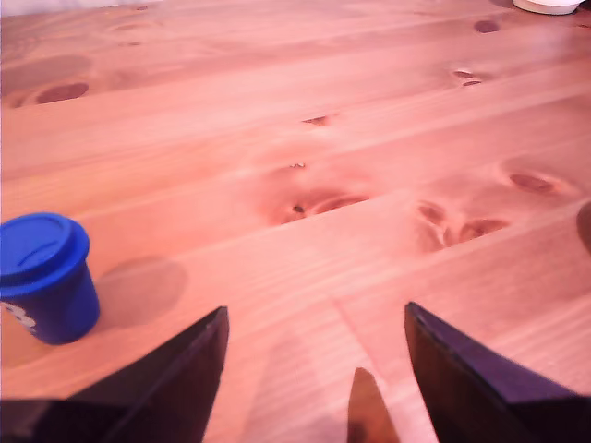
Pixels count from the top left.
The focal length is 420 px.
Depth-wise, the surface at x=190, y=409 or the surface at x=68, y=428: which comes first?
surface at x=68, y=428
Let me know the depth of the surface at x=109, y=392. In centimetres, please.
8.3
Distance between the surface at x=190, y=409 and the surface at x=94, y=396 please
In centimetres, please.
2.7
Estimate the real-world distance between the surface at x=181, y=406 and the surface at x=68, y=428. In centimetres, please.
3.9
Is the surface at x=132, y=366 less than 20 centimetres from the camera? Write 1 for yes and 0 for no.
1
